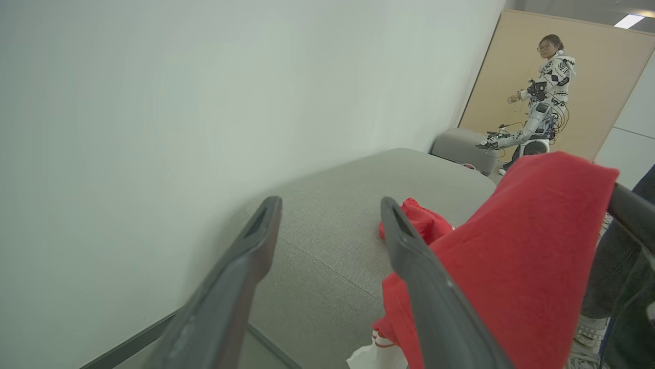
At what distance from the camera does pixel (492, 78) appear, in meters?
The distance from the camera to pixel (492, 78) is 2.10m.
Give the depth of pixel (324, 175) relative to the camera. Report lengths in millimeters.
Measured from the camera, pixel (324, 175) is 718mm away.
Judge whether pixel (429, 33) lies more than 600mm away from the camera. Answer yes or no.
yes
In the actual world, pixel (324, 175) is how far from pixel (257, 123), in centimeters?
The Euclidean distance from pixel (324, 175) to pixel (257, 123) measures 25cm.
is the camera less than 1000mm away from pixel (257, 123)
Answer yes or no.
yes
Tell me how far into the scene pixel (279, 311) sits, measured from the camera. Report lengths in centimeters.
In this image, the depth of pixel (279, 311) is roughly 45cm.
